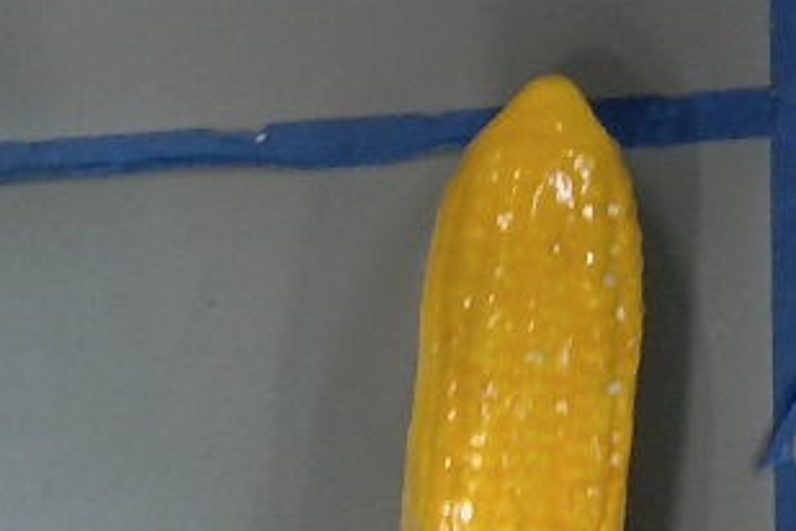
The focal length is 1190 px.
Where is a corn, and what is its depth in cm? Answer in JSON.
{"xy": [521, 467], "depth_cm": 20.4}
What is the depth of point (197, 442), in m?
0.23
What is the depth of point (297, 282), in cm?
22.6
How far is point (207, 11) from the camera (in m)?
0.22
